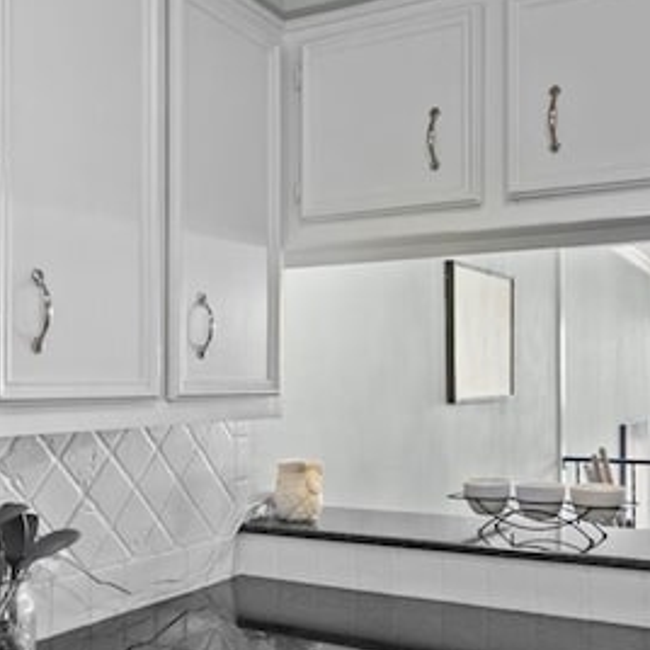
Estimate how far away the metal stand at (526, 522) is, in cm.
200.2
